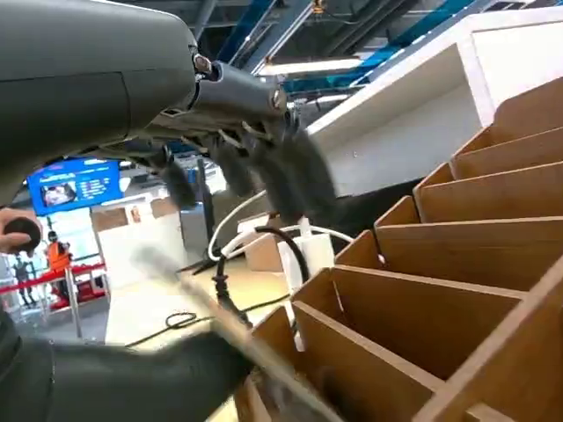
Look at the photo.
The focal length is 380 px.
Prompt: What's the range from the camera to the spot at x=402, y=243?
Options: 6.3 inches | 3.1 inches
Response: 6.3 inches

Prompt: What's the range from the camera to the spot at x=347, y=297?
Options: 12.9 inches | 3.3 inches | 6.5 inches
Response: 6.5 inches

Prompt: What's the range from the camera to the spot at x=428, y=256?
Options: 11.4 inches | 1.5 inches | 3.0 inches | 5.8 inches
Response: 5.8 inches

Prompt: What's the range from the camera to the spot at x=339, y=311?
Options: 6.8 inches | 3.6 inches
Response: 6.8 inches

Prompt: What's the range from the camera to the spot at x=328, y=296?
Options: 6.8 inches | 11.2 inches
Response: 6.8 inches

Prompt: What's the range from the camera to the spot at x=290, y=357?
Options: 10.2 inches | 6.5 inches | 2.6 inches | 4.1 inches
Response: 6.5 inches

